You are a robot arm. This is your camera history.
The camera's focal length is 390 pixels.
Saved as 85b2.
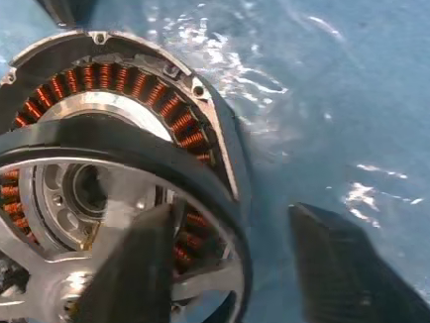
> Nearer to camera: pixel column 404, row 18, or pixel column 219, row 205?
pixel column 219, row 205
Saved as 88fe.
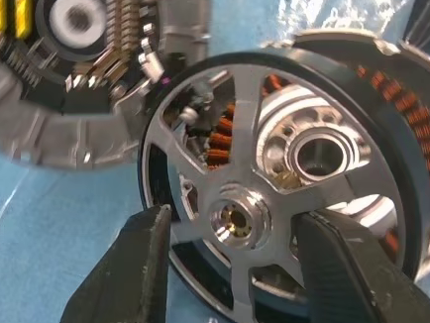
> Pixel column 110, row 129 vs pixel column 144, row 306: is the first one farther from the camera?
Yes
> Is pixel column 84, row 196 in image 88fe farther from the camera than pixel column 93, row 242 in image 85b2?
Yes
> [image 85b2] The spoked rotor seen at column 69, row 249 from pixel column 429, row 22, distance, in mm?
121
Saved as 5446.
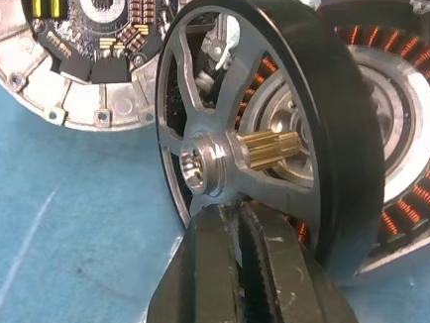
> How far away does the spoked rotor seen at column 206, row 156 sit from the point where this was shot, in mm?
101
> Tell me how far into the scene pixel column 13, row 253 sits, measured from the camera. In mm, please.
135
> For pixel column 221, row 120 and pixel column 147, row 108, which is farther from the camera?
pixel column 147, row 108
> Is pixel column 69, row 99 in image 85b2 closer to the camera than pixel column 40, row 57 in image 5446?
Yes
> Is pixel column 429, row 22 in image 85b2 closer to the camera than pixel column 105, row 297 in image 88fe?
No
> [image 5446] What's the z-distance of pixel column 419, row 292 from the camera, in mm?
122
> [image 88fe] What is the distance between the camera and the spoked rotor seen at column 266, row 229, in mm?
96
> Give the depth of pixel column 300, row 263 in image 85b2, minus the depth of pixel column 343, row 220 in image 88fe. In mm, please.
28
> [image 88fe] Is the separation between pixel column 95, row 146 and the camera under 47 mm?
No
